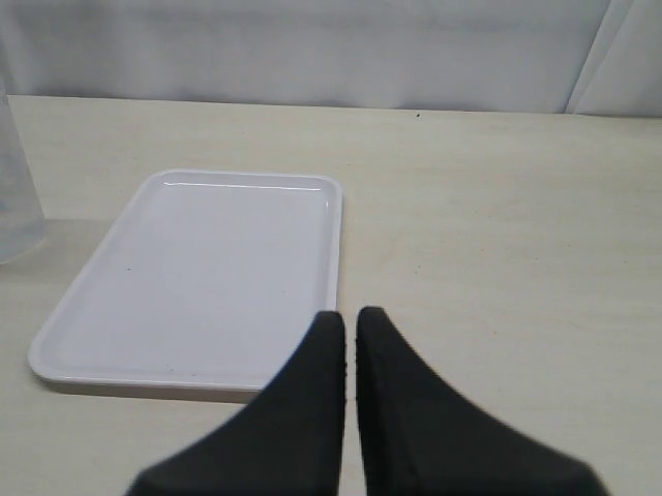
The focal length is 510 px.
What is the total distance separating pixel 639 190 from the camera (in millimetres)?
560

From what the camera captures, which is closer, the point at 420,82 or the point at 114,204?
the point at 114,204

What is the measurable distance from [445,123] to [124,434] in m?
0.546

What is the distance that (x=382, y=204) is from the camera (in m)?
0.520

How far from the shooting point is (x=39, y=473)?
0.930ft

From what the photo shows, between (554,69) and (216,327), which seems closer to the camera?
(216,327)

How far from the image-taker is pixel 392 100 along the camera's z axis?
0.717 m

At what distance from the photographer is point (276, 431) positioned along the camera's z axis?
0.217 feet

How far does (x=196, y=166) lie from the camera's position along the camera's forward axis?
57.0 centimetres

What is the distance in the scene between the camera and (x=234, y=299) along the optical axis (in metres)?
0.397

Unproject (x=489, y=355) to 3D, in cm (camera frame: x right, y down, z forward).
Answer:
(11.3, 9.2, 36.2)

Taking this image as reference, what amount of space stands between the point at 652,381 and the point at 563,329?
0.064 meters

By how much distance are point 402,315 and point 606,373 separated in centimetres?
14.3

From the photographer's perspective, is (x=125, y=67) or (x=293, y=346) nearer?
(x=293, y=346)

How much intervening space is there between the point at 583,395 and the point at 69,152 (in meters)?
0.562

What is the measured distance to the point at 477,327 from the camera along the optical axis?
38.5 centimetres

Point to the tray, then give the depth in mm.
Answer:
(207, 268), 426 mm

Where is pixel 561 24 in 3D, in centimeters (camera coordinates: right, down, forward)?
(28.9, -25.3, 64.4)
